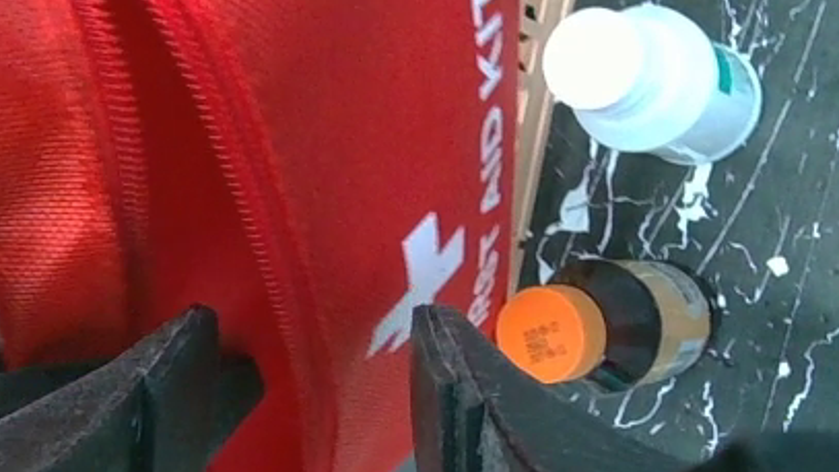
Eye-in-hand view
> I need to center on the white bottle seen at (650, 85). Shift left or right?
right
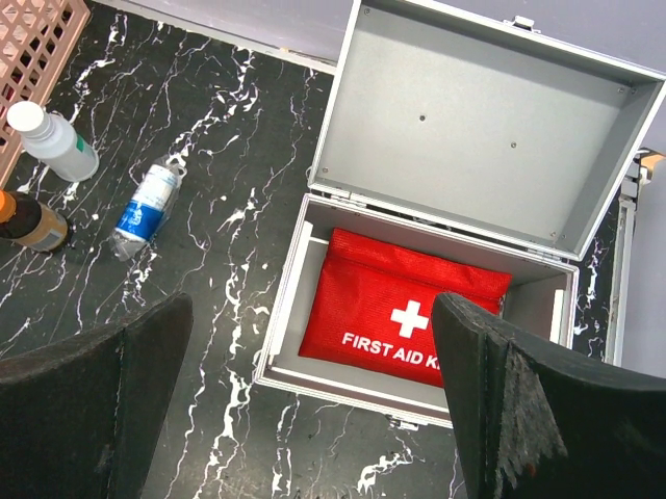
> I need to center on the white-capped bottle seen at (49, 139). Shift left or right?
left
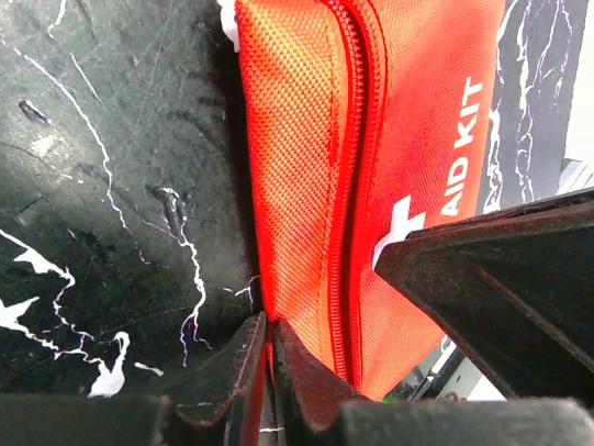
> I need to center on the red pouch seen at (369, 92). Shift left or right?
right
